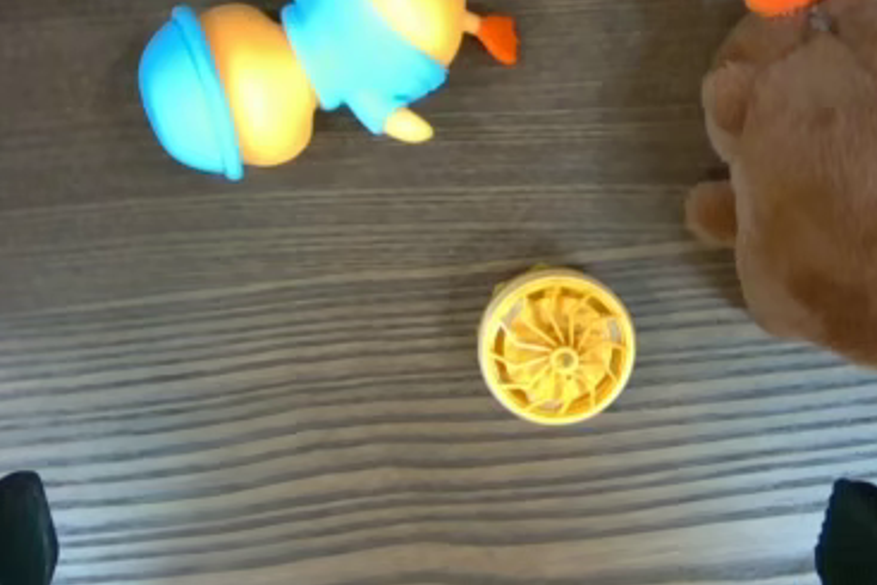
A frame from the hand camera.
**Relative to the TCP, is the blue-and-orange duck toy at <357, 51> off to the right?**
no

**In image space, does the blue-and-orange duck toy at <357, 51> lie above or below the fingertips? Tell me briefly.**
In the picture, the blue-and-orange duck toy at <357, 51> is above the fingertips.

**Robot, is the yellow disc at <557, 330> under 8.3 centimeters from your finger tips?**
no

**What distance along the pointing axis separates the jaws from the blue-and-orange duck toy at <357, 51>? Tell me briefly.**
Still 15.4 centimeters.

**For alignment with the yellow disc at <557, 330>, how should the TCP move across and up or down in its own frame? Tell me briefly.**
Shift 3.6 centimeters to the right and 6.3 centimeters down.

